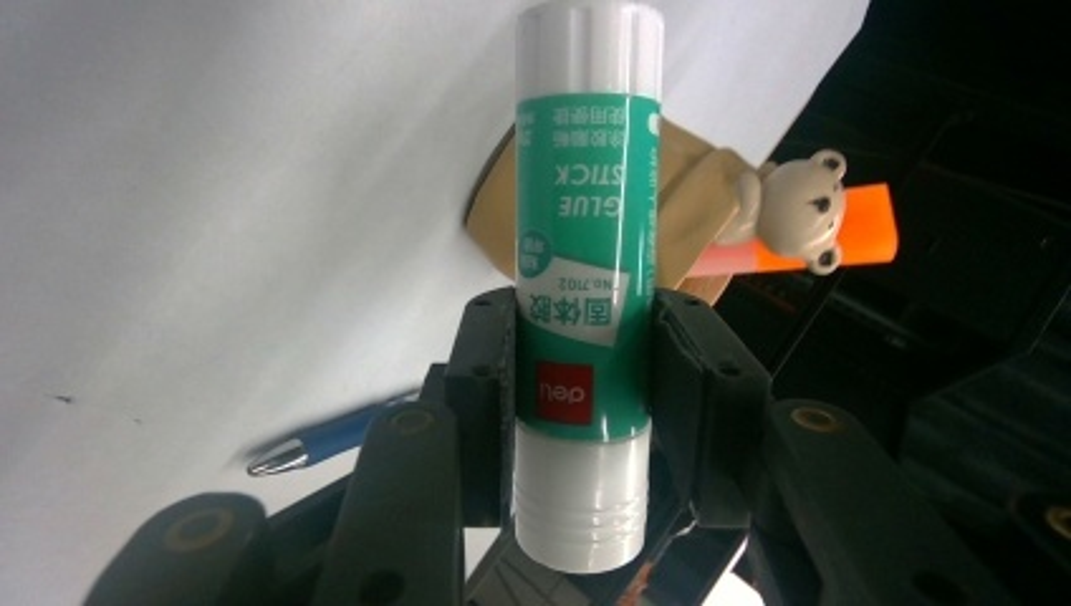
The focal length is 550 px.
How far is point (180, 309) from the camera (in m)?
0.124
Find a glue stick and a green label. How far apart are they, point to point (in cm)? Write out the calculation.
Glue stick: pixel (589, 44), depth ≈ 7.2 cm
Green label: pixel (584, 132), depth ≈ 7.4 cm
Offset in the image plane ≈ 1.1 cm
Depth offset = 7.4 - 7.2 = 0.2 cm
Straight-line distance = √(offset in the image plane² + depth offset²) = √(1.1² + 0.2²) = 1.1 cm
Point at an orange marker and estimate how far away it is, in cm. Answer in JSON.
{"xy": [867, 241], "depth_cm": 16.8}
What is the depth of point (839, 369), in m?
1.638
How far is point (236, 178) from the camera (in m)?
0.118
